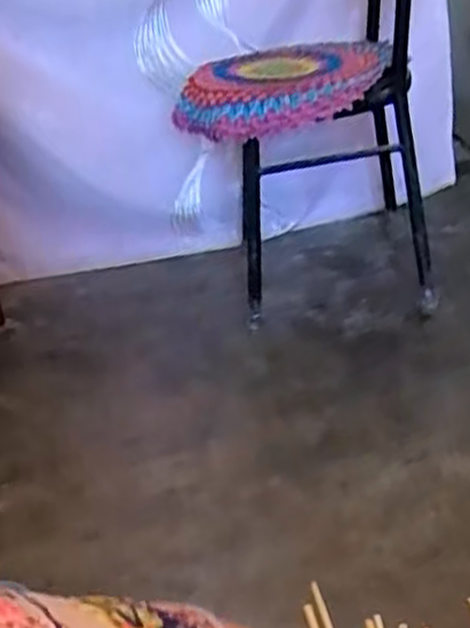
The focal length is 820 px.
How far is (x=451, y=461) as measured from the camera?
3.782 ft

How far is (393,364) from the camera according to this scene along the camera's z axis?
1427 mm

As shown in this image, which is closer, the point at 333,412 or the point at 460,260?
the point at 333,412

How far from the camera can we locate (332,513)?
3.537ft

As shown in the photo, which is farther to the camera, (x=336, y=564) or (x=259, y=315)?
(x=259, y=315)

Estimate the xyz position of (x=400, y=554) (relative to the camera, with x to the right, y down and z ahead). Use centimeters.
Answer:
(21.2, 30.7, 101.6)

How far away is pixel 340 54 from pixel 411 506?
92.7 centimetres

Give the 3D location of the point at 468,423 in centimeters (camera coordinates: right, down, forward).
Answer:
(35.8, 16.8, 122.6)

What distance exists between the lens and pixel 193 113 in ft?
5.328

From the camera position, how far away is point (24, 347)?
5.573 feet

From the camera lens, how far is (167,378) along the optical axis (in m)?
1.655

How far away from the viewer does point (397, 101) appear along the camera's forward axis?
1546 mm

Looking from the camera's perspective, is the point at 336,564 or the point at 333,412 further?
the point at 333,412

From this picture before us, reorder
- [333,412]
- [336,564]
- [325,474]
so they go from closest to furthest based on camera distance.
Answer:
1. [336,564]
2. [325,474]
3. [333,412]

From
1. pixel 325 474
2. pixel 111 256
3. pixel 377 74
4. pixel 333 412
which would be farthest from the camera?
pixel 111 256

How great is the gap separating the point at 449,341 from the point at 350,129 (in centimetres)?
50.8

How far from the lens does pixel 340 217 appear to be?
207.1cm

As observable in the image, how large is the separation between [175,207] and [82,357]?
0.466 meters

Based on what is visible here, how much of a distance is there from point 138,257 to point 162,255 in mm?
56

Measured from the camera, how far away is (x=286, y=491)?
112.7cm

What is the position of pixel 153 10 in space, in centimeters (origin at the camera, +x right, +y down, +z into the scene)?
(-16.4, -62.4, 179.6)

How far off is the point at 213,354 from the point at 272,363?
22.1 cm

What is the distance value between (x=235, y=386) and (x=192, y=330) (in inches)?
9.43
